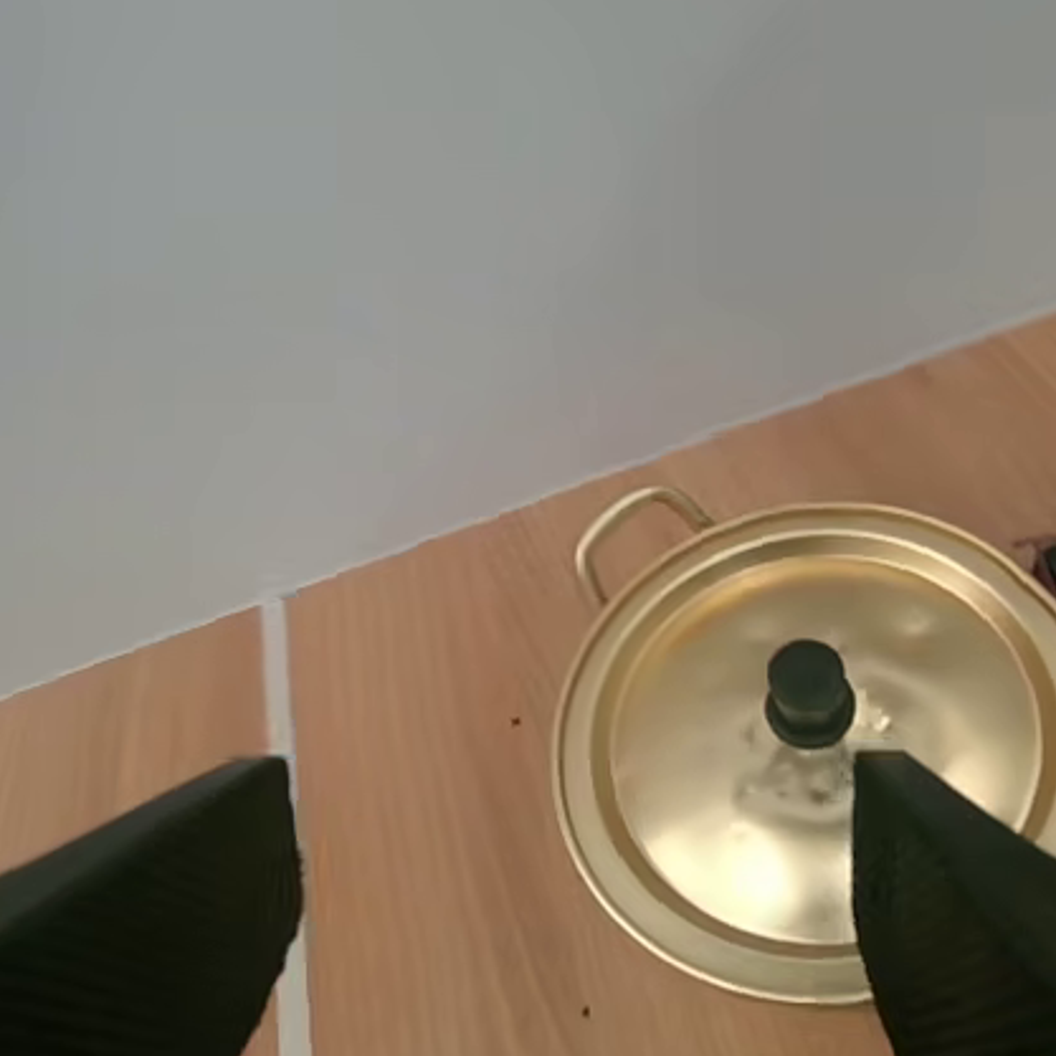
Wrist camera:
3D distance between the round gold metal lid located at (x=707, y=829) and the black knob located at (x=809, y=707): 4.9 centimetres
the black knob located at (x=809, y=707) width, estimated: 2.5 centimetres
